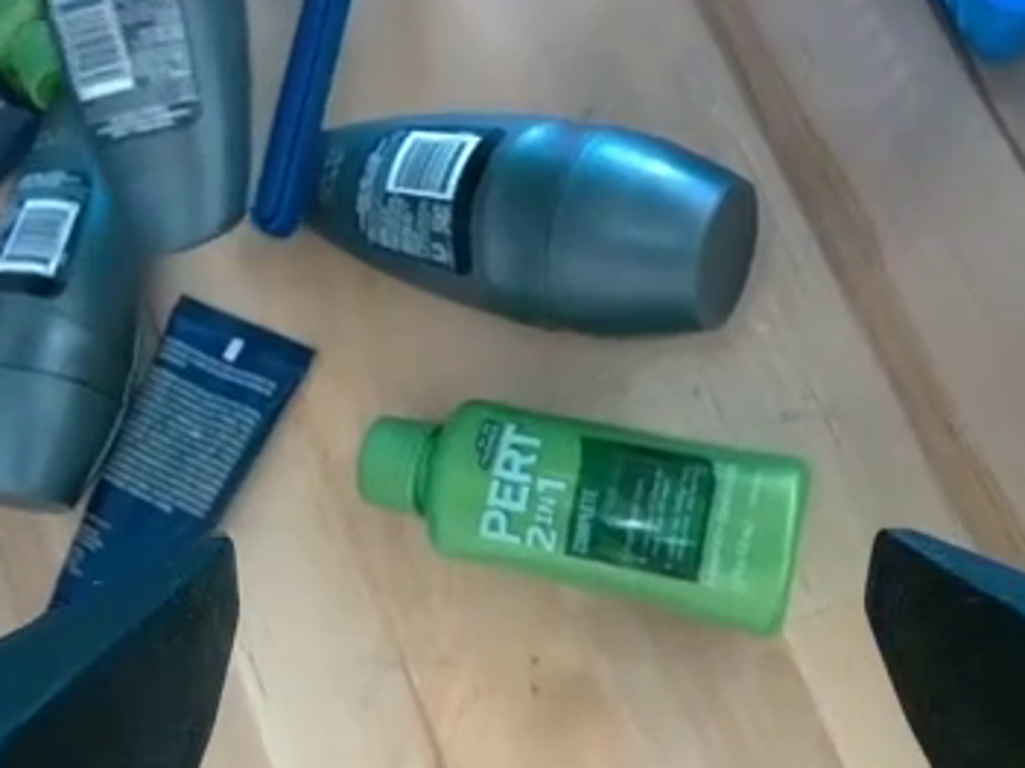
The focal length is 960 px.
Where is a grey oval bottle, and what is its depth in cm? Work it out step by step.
Pixel: (521, 211)
Edges: (516, 319), (548, 117)
Size in pixels = √((548 − 516)² + (319 − 117)²) = 205 px
True size ≈ 4.3 cm
Distance from the camera = focal length × true size ÷ size in pixels = 960 × 4.3 ÷ 205 = 20.1 cm
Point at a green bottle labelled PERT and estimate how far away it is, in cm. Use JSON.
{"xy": [597, 512], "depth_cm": 19.9}
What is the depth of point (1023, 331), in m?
0.20
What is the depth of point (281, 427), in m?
0.26
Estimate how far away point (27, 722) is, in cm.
6.5
